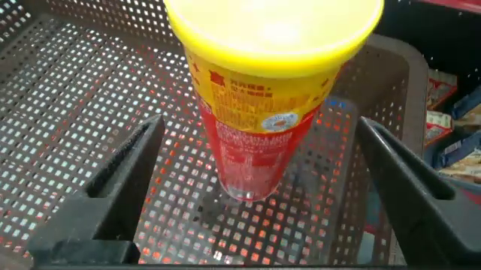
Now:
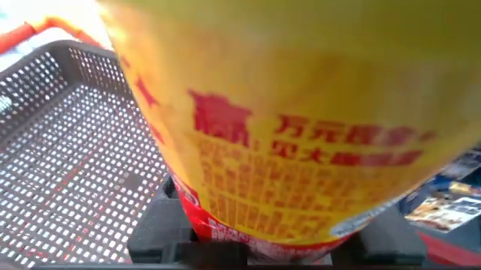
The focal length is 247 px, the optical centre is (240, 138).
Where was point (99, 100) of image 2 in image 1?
[77, 36]
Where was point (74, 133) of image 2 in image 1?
[47, 82]
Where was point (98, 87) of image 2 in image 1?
[72, 21]
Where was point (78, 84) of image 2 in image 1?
[45, 17]
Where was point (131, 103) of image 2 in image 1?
[116, 40]
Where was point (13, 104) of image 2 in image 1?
out of view
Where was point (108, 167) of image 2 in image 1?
[93, 125]
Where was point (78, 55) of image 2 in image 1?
out of view
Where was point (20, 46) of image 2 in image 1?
out of view
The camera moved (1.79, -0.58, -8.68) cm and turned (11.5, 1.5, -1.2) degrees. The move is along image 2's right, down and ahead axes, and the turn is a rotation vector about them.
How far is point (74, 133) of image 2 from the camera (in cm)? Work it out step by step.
Same point in image 1: (47, 82)
Lens distortion: small
Without the rotation = (47, 82) rotated by (-11.5, -1.5, 1.2) degrees = (42, 128)
Shift in x = 42 − 74 = -32 px
Pixels from centre = 42 − 240 = -198 px
Depth = (focal length × move right − pixels from centre × move ahead) ÷ shift = (247 × 1.79 − (-198) × (-8.68)) ÷ (-32) = (442.13 − 1718.64) ÷ (-32) = -1276.51 ÷ (-32) = 39.9 cm
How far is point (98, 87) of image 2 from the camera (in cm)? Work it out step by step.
Same point in image 1: (72, 21)
Lens distortion: small
Without the rotation = (72, 21) rotated by (-11.5, -1.5, 1.2) degrees = (77, 72)
Shift in x = 77 − 98 = -21 px
Pixels from centre = 77 − 240 = -163 px
Depth = (focal length × move right − pixels from centre × move ahead) ÷ shift = (247 × 1.79 − (-163) × (-8.68)) ÷ (-21) = (442.13 − 1414.84) ÷ (-21) = -972.71 ÷ (-21) = 46.3 cm
